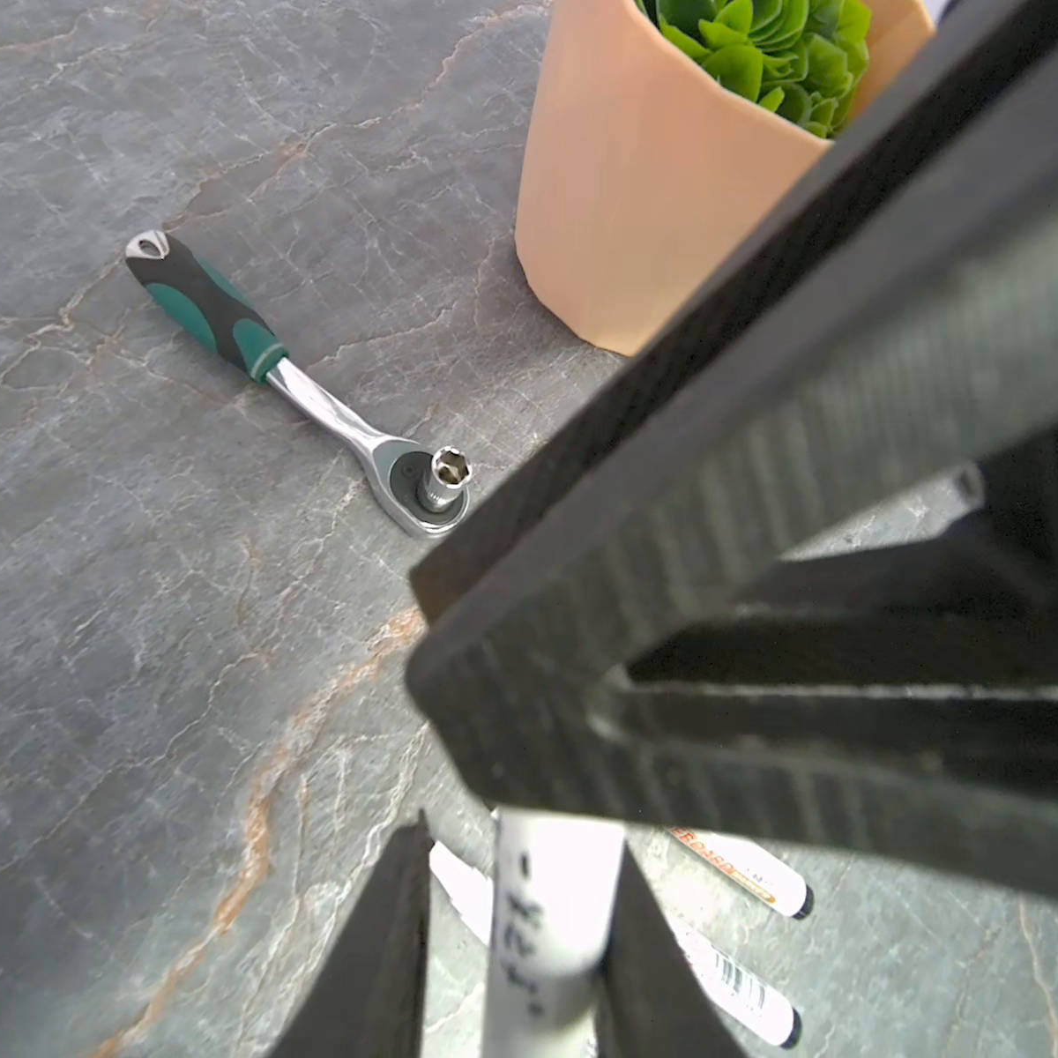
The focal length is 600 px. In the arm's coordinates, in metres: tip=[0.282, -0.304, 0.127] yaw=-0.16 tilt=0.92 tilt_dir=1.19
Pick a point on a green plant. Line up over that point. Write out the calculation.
Green plant: pixel (784, 53)
Spot straight below the gripper: (396, 829)
Gap right in the image: about 0.094 m
Gap up in the image: about 0.214 m
Image right, in the arm's axes = (cos(yaw), sin(yaw)) = (cos(-0.16), sin(-0.16)) = (0.987, -0.159)
Image up, in the arm's axes = (-sin(yaw), cos(yaw)) = (0.159, 0.987)
Move = gap right * image right + gap up * image up = 0.094 * (0.987, -0.159) + 0.214 * (0.159, 0.987) = (0.127, 0.196) m
Target = tip + move = (0.282, -0.304) + (0.127, 0.196) = (0.409, -0.108) m
Length of the move = sqrt(0.127^2 + 0.196^2) = 0.234 m
Lined up already (within 0.02 m)? 0.234 >= 0.02, so no
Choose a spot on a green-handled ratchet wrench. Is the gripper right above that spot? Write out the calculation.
Green-handled ratchet wrench: pixel (420, 482)
Spot straight below the gripper: (396, 829)
Gap right in the image: about -0.001 m
Gap up in the image: about 0.107 m
Image right, in the arm's axes = (cos(yaw), sin(yaw)) = (cos(-0.16), sin(-0.16)) = (0.987, -0.159)
Image up, in the arm's axes = (-sin(yaw), cos(yaw)) = (0.159, 0.987)
Move = gap right * image right + gap up * image up = -0.001 * (0.987, -0.159) + 0.107 * (0.159, 0.987) = (0.016, 0.106) m
Target = tip + move = (0.282, -0.304) + (0.016, 0.106) = (0.298, -0.198) m
Length of the move = sqrt(0.016^2 + 0.106^2) = 0.107 m
Lined up (within 0.02 m)? 0.107 >= 0.02, so no
